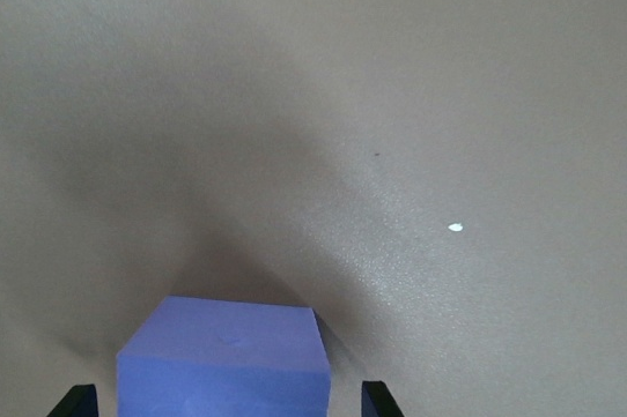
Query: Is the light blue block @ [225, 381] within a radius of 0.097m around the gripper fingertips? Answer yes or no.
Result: Yes.
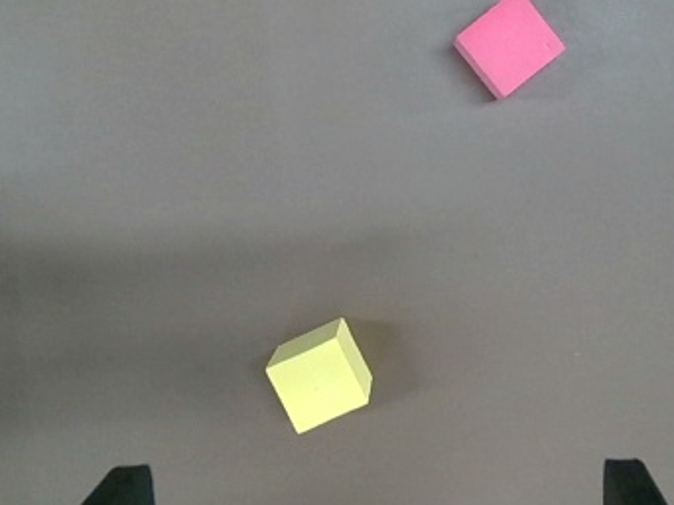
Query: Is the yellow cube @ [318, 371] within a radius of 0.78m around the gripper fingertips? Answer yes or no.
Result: Yes.
